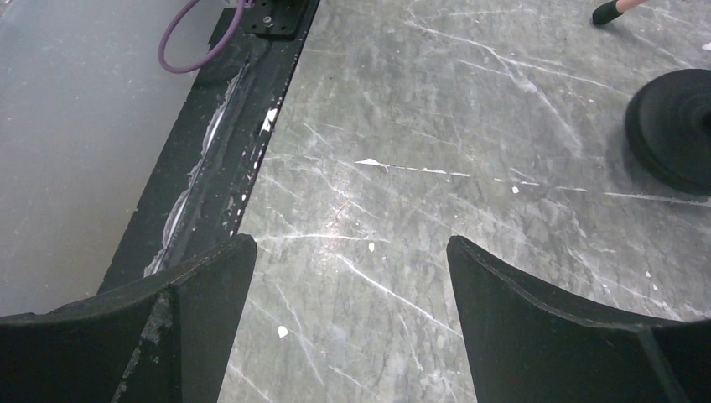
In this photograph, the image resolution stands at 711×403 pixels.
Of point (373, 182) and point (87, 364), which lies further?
point (373, 182)

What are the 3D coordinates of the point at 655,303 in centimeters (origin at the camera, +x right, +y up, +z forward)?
(23.1, -8.1, 28.3)

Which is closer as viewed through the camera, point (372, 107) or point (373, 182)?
point (373, 182)

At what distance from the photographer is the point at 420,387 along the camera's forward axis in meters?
0.283

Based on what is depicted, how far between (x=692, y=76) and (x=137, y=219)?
541mm

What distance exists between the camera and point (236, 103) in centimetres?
42.0

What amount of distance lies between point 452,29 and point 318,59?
16.1 cm

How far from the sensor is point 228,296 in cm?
12.3

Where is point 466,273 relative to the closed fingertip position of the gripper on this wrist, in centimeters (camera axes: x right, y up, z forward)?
(4.1, -0.6, -2.7)

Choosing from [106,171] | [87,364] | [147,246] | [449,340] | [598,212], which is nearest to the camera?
[87,364]

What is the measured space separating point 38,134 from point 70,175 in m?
0.090

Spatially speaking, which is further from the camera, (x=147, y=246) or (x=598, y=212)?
(x=147, y=246)

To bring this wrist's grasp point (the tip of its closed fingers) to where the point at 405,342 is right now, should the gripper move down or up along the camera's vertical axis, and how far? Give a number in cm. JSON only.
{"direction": "down", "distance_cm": 9.8}

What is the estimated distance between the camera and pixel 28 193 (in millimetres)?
411

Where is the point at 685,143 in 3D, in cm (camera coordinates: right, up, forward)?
(26.7, 4.7, 29.7)

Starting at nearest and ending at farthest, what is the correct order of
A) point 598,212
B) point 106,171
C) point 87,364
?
point 87,364 < point 598,212 < point 106,171

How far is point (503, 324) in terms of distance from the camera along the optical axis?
0.297 feet

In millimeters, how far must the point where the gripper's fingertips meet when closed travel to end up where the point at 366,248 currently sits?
186

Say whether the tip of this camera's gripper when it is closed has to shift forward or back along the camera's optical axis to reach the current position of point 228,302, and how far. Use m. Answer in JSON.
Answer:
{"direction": "back", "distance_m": 0.026}

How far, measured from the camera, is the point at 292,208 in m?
0.360

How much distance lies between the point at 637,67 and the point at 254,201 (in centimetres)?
41.6

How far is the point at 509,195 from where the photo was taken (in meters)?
0.335

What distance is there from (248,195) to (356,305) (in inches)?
6.22

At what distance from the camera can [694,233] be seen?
29.9cm

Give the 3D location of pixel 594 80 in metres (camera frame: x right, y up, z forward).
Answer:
(0.239, 0.123, 0.370)

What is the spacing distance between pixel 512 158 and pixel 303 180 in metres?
0.206

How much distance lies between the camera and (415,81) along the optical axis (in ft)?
1.318
